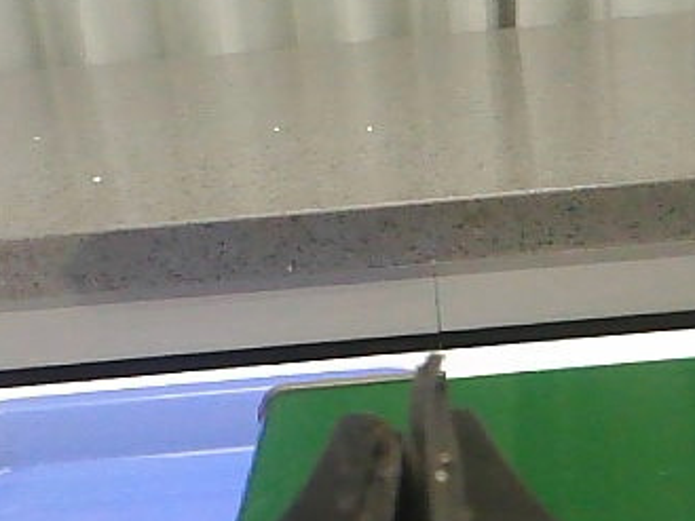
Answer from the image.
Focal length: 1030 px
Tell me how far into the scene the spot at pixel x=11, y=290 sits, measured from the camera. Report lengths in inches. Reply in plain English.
About 24.6 inches.
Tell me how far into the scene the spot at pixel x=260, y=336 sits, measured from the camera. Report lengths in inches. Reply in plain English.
About 25.0 inches.
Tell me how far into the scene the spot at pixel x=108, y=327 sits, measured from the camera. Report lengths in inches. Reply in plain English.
About 25.1 inches.
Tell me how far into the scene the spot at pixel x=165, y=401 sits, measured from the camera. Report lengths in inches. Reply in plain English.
About 21.1 inches.
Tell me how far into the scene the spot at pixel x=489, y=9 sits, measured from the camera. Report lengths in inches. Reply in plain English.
About 41.9 inches.
